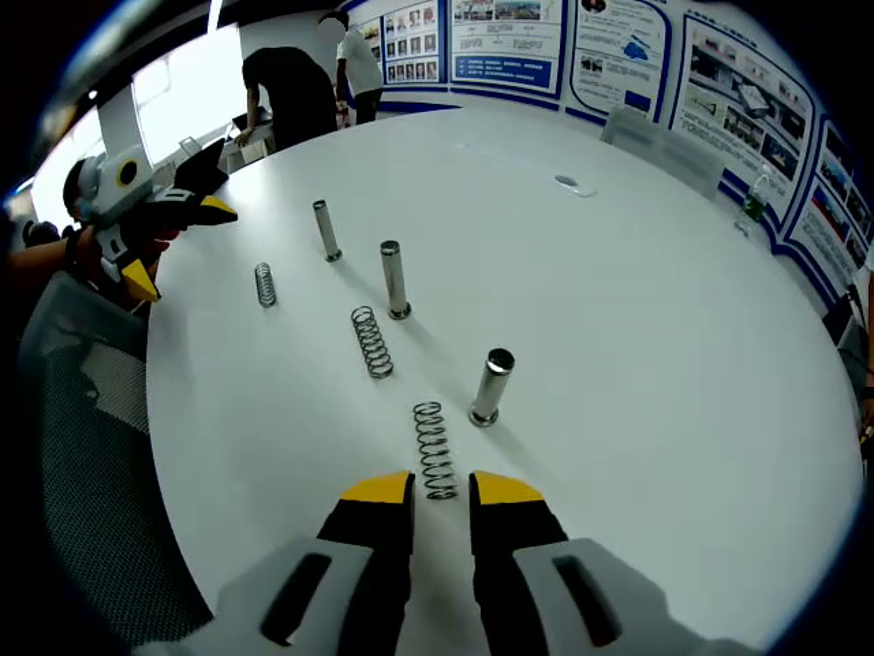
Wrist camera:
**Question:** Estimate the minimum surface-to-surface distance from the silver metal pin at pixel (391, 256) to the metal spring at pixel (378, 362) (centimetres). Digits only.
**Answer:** 1.0

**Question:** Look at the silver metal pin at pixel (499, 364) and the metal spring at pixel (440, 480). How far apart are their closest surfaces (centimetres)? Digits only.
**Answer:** 1.4

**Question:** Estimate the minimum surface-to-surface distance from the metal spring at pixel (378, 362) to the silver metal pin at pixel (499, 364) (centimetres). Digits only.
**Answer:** 5.5

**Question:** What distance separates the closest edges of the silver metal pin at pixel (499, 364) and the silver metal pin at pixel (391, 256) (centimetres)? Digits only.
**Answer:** 8.3

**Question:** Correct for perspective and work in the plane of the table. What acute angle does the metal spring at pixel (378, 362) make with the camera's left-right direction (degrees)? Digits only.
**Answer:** 67

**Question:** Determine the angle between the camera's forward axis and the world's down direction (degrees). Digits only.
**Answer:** 39

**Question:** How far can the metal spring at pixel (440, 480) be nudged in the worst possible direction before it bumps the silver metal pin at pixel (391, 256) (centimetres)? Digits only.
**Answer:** 6.6

